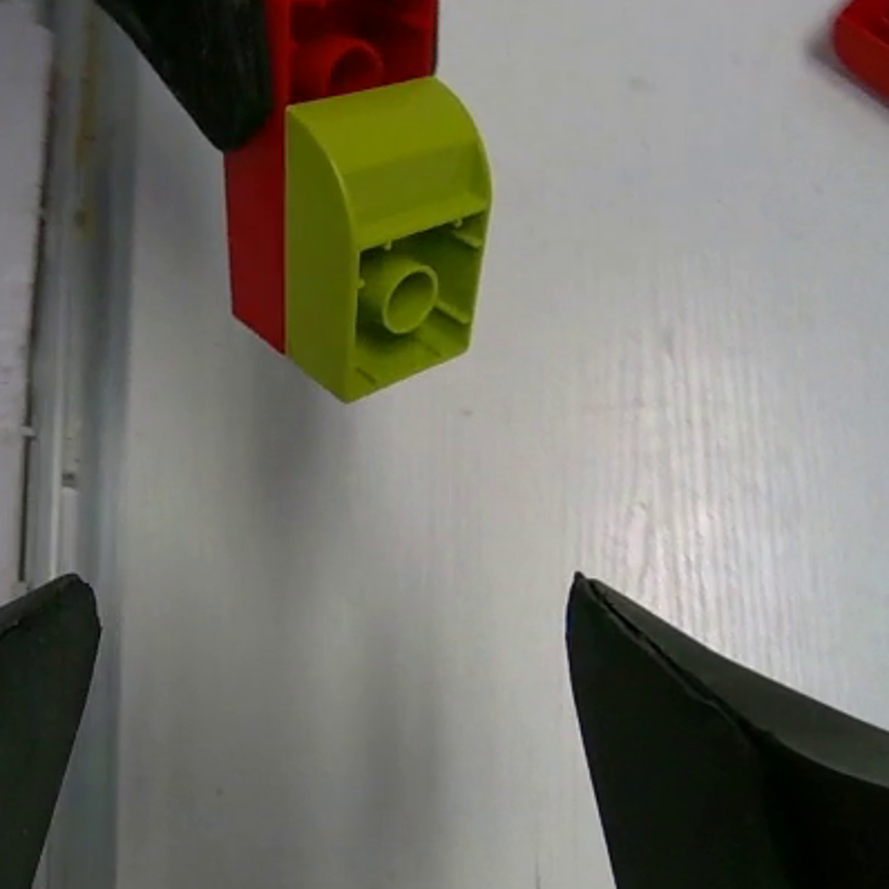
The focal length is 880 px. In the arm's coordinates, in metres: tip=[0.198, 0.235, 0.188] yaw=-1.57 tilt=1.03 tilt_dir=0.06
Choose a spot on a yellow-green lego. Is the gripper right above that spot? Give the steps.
Yellow-green lego: pixel (389, 170)
Going straight down, the gripper lands at: (397, 616)
Gap right in the picture ≈ 0.011 m
Gap up in the picture ≈ 0.068 m
Picture right, in the arm's axes = (cos(yaw), sin(yaw)) = (cos(-1.57), sin(-1.57)) = (0.001, -1.000)
Picture up, in the arm's axes = (-sin(yaw), cos(yaw)) = (1.000, 0.001)
Move = gap right × picture right + gap up × picture up = 0.011 × (0.001, -1.000) + 0.068 × (1.000, 0.001) = (0.068, -0.011) m
New position = tip + move = (0.198, 0.235) + (0.068, -0.011) = (0.266, 0.224) m
Distance to move = √(0.068² + (-0.011)²) = 0.069 m
Lined up (within 0.02 m)? 0.069 ≥ 0.02, so no
